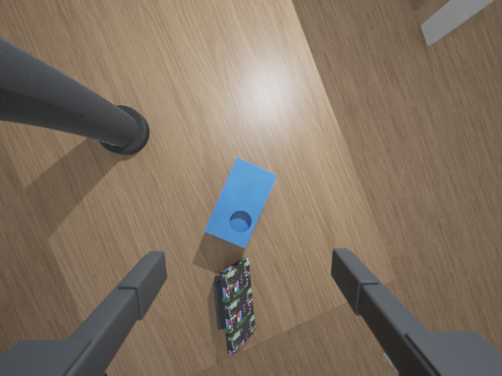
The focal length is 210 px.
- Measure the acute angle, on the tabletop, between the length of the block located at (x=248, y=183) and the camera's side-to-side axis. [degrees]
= 66
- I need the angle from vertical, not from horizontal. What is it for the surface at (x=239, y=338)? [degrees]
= 39
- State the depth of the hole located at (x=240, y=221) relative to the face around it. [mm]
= 15
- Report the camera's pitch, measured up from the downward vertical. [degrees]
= 5
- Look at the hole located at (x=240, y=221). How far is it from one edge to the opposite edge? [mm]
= 38
